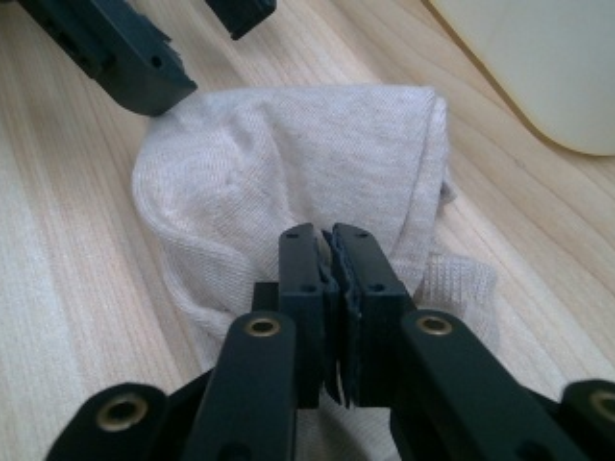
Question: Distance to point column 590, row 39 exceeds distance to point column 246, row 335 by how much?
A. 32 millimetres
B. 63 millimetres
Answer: B. 63 millimetres

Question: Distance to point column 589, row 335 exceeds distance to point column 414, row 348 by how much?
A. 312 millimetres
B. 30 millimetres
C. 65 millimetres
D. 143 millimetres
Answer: C. 65 millimetres

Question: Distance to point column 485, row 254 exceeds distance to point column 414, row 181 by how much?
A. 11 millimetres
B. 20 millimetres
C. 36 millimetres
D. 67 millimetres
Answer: C. 36 millimetres

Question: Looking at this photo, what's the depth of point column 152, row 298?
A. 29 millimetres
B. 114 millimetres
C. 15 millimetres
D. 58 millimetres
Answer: B. 114 millimetres

